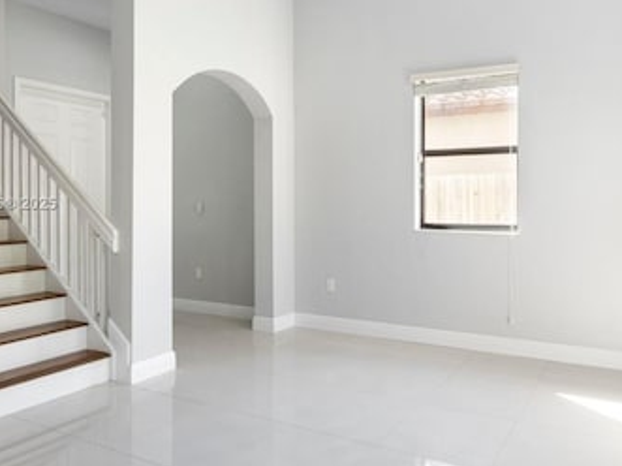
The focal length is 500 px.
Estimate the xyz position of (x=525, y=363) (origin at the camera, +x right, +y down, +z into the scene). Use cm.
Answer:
(160, 97, 352)

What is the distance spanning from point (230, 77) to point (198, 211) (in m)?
1.81

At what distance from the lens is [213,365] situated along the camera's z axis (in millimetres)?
3963

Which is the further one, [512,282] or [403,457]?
[512,282]

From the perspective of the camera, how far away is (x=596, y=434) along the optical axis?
2404 mm

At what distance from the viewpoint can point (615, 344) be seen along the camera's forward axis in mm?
3265

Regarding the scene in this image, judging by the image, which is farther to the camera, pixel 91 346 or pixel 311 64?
pixel 311 64

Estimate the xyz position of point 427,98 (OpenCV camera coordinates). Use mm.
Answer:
(1016, -1156, 4115)

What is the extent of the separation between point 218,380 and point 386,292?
1.53m

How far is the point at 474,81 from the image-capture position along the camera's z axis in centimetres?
376

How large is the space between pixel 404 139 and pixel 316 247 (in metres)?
1.33

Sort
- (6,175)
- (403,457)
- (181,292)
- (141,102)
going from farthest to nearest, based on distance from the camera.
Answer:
(181,292), (6,175), (141,102), (403,457)

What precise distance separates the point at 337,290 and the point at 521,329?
1709mm

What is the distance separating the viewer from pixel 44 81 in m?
5.85

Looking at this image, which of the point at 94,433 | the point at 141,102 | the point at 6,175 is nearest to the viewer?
the point at 94,433

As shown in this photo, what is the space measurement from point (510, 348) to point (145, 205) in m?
2.88

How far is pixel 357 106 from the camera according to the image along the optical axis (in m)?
4.43

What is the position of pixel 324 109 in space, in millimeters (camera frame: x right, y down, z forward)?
(160, -1146, 4644)

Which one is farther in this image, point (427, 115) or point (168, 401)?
point (427, 115)

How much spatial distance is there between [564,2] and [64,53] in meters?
5.21

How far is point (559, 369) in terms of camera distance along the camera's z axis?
11.0 ft

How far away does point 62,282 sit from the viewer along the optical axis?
3.98m

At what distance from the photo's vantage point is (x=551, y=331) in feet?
11.6
